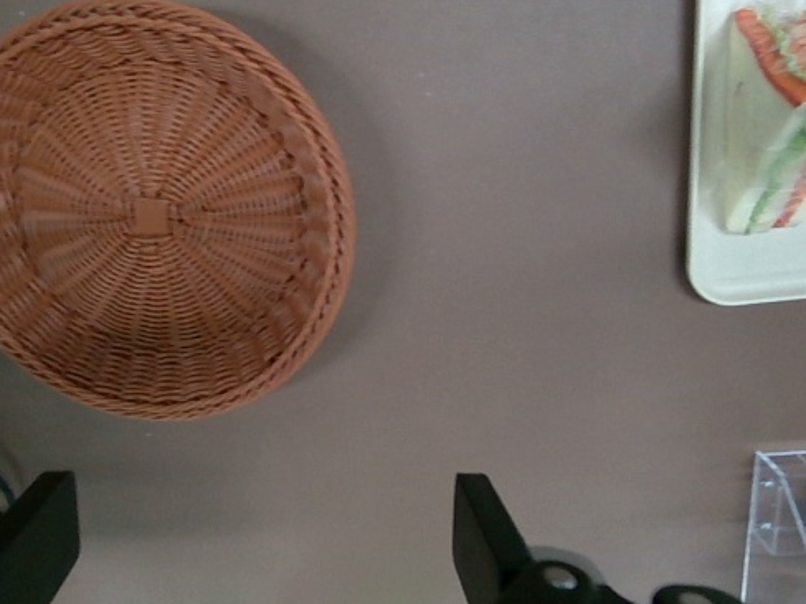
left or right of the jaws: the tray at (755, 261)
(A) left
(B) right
B
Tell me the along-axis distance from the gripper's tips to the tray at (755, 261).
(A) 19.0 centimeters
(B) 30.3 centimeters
B
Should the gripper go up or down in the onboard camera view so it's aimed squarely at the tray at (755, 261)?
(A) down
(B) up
B
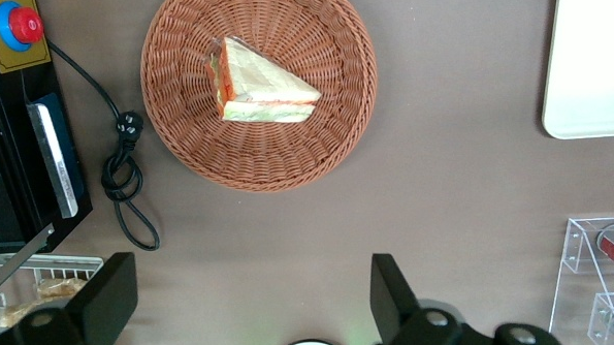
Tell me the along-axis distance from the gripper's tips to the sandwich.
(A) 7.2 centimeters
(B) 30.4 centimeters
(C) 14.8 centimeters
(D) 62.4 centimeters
B
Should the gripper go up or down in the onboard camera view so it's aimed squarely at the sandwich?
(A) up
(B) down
A
